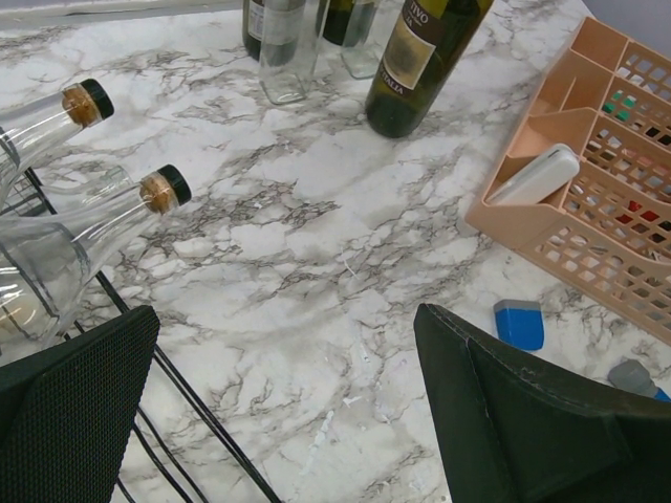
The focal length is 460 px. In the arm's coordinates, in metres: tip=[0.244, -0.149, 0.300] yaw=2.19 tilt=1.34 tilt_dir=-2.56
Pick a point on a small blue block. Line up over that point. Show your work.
Small blue block: at (517, 319)
Going straight down, the gripper lands at: (246, 421)
Gap right in the image ≈ 0.271 m
Gap up in the image ≈ 0.099 m
Image right, in the arm's axes = (cos(yaw), sin(yaw)) = (cos(2.19), sin(2.19)) = (-0.580, 0.814)
Image up, in the arm's axes = (-sin(yaw), cos(yaw)) = (-0.814, -0.580)
Move = gap right × image right + gap up × image up = 0.271 × (-0.580, 0.814) + 0.099 × (-0.814, -0.580) = (-0.238, 0.163) m
New position = tip + move = (0.244, -0.149) + (-0.238, 0.163) = (0.006, 0.014) m
Length of the move = √((-0.238)² + 0.163²) = 0.288 m
Lined up before the move (within 0.02 m)? 0.288 ≥ 0.02, so no
